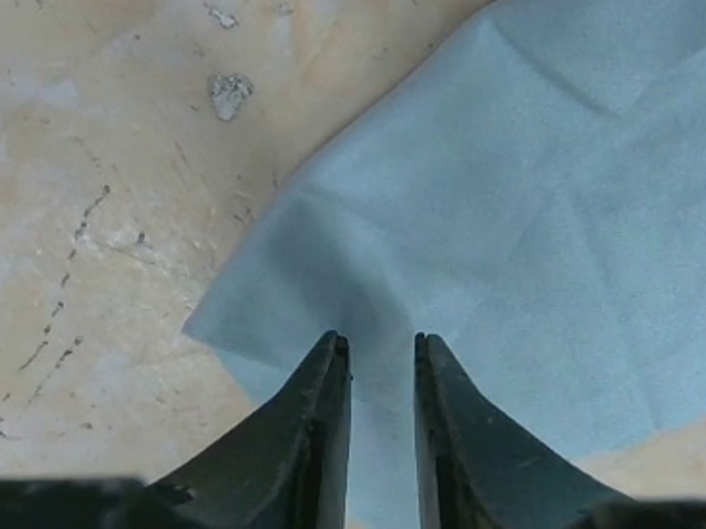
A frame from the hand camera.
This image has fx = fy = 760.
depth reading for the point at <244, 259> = 6.2 inches
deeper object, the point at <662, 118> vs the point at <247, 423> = the point at <662, 118>
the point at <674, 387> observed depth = 6.4 inches
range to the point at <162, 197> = 6.2 inches
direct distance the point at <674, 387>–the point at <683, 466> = 0.8 inches
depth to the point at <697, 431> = 6.5 inches
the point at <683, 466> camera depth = 6.6 inches
